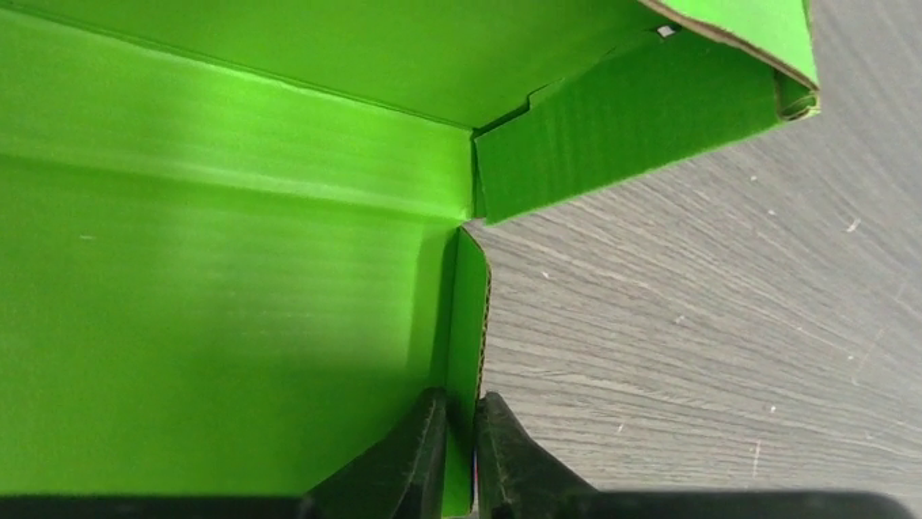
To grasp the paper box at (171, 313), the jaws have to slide left.
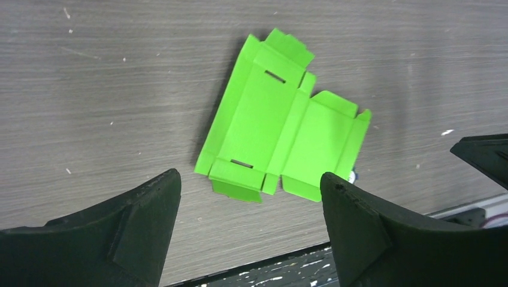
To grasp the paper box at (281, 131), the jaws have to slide right.
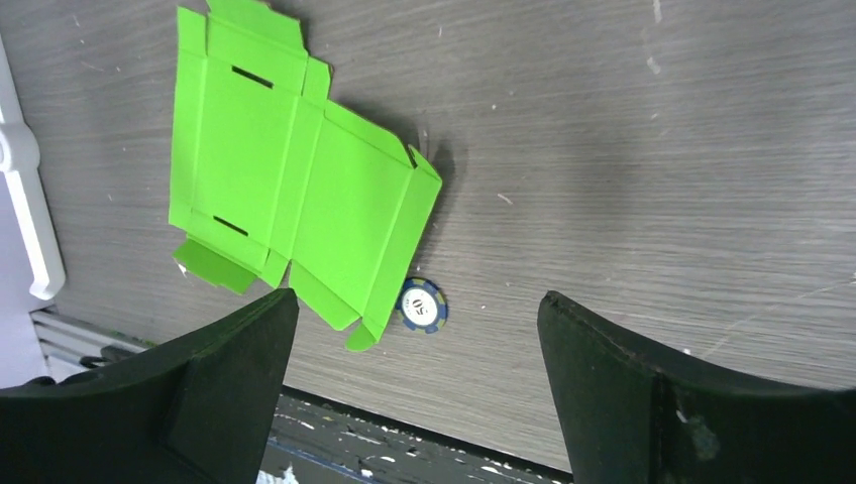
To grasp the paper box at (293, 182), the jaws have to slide left.
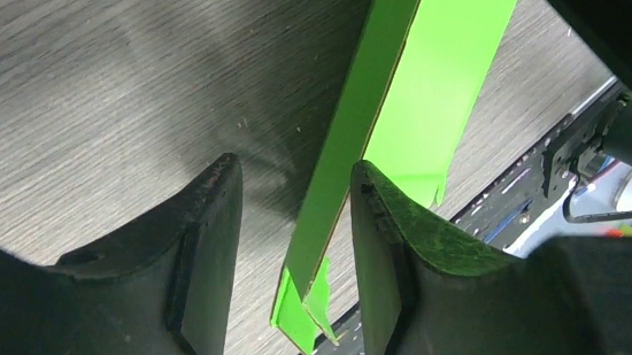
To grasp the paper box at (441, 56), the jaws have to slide right.
